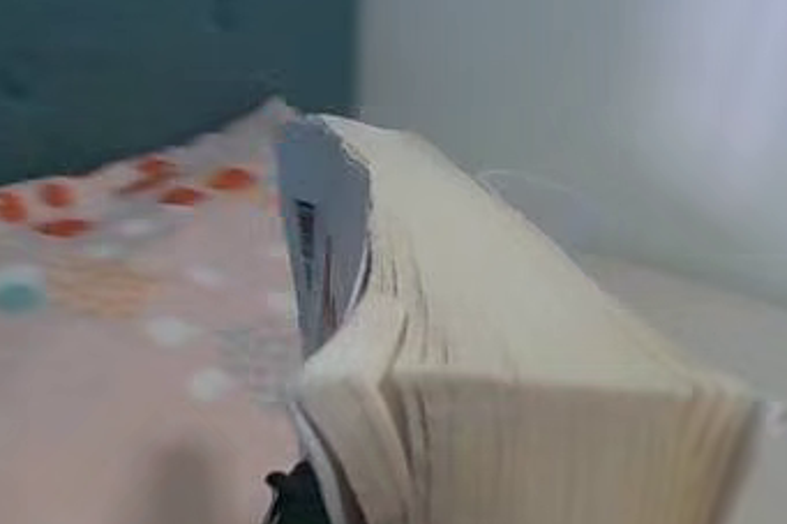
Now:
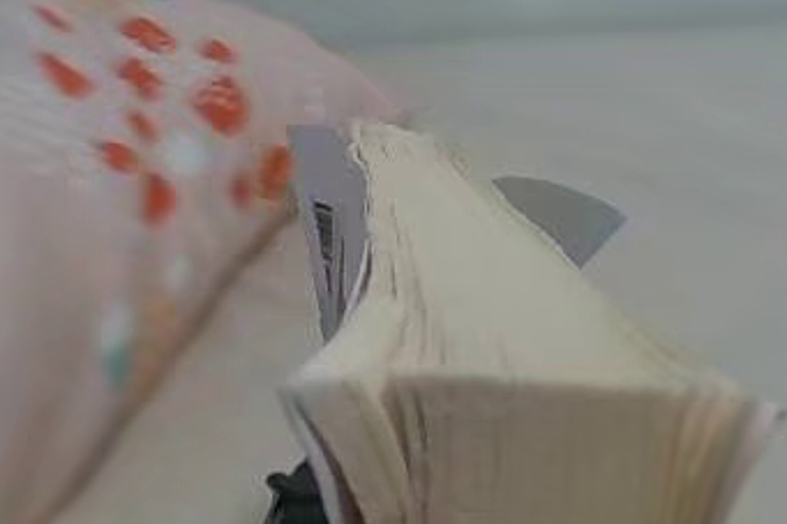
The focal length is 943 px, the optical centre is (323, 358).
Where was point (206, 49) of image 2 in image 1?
hidden
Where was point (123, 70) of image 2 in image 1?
hidden
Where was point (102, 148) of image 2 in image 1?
hidden
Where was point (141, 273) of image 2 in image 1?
out of view
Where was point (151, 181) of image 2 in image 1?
out of view
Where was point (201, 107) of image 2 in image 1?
hidden
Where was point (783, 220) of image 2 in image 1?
out of view
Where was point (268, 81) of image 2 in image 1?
hidden
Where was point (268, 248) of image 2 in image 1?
out of view
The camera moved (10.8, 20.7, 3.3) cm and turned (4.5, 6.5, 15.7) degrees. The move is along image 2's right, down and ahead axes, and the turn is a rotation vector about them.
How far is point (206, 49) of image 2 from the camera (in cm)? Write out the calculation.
Same point in image 1: hidden, so can't triangulate
Depth ≈ 54.3 cm
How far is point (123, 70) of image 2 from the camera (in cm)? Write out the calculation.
Same point in image 1: hidden, so can't triangulate
Depth ≈ 48.8 cm
